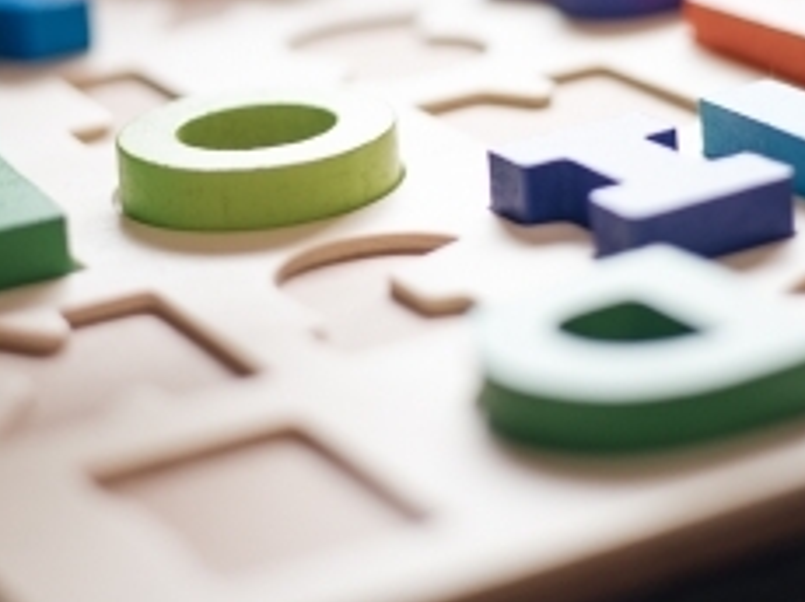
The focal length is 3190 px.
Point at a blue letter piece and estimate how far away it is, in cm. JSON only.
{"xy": [642, 190], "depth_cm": 44.3}
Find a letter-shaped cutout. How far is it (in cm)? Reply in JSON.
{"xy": [649, 358], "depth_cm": 39.8}
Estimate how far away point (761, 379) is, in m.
0.394
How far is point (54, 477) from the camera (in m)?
0.396
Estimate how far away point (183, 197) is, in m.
0.460
